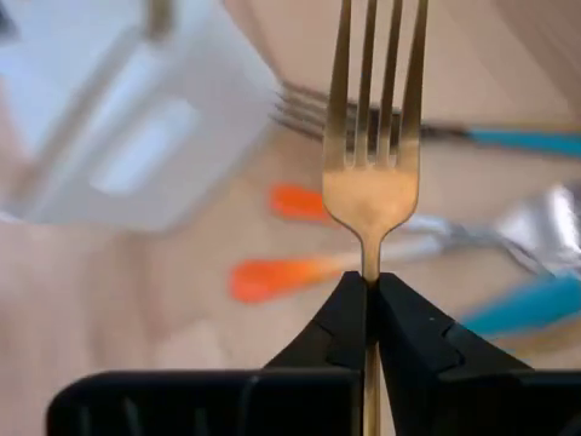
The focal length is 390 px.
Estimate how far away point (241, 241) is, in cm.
21.2
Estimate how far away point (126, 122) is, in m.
0.271
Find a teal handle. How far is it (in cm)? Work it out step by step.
Location: (539, 303)
Endpoints: (517, 289), (534, 330)
Size in pixels = sqrt((534 - 517)^2 + (330 - 289)^2) = 44 px
Real size: about 1.7 cm
Depth = focal length * real size / size in pixels = 390 * 1.7 / 44 = 15.1 cm
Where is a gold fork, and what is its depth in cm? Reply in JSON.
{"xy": [369, 182], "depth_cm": 10.2}
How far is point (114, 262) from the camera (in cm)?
24.6
